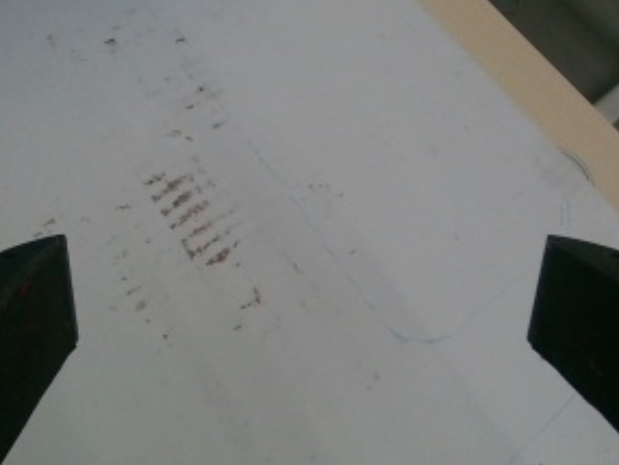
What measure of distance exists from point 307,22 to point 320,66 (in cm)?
4.4

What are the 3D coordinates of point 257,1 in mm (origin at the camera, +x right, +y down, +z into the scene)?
(-42, -186, 373)

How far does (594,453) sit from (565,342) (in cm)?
26.1

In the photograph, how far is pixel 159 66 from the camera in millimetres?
330

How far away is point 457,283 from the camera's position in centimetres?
32.0

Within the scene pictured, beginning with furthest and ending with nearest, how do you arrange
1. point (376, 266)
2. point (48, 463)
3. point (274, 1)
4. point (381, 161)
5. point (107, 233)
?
point (274, 1) → point (381, 161) → point (376, 266) → point (107, 233) → point (48, 463)

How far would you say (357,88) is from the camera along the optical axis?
362mm

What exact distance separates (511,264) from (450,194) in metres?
0.061

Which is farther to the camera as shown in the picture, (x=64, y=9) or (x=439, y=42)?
(x=439, y=42)

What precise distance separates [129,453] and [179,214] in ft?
0.456

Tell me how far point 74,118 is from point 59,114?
0.036ft

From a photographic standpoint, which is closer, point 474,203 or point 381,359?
point 381,359

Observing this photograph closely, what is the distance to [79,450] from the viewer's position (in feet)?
0.767

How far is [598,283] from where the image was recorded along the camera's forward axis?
85mm

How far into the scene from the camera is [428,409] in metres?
0.285

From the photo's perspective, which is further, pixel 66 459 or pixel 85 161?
pixel 85 161

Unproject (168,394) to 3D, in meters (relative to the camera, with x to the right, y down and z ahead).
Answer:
(-0.078, 0.089, 0.254)

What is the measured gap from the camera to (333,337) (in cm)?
28.7

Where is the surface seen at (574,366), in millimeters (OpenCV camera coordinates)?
(47, 24, 91)

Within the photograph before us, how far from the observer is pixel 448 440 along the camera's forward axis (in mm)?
281

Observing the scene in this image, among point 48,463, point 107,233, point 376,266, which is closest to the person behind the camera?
point 48,463

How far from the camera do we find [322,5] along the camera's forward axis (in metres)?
0.387

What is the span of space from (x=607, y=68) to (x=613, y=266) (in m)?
1.636
